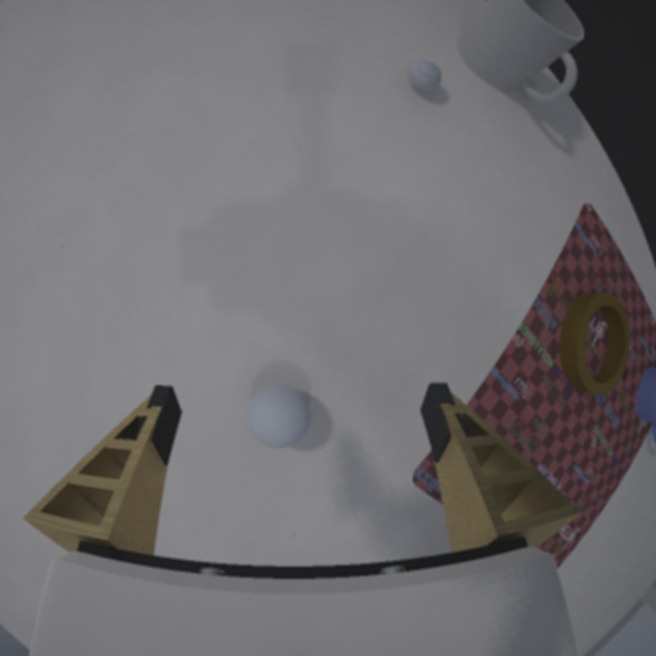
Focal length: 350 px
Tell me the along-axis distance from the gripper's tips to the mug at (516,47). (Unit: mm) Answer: 217mm.
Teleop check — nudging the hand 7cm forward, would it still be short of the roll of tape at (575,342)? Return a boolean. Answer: True
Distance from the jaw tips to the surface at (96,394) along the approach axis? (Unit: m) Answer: 0.085m.
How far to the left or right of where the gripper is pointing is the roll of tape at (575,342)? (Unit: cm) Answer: Right: 24.6cm.
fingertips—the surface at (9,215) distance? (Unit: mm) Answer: 305mm.
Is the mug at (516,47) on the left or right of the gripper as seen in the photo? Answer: Right.
